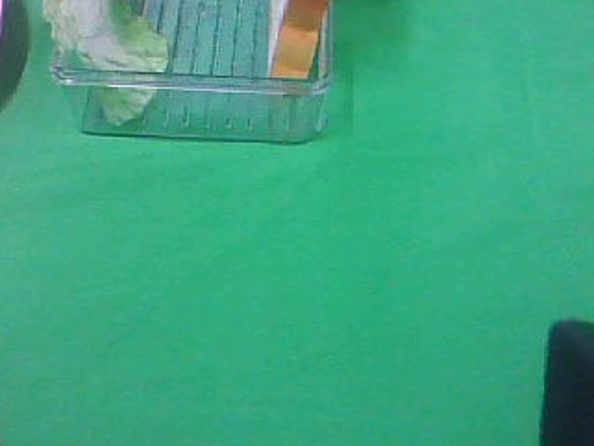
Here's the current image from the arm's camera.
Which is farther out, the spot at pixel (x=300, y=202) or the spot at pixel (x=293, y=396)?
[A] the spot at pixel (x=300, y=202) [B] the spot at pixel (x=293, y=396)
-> A
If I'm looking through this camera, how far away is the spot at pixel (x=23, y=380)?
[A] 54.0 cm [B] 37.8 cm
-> B
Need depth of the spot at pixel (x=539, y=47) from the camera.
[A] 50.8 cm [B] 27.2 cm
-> A
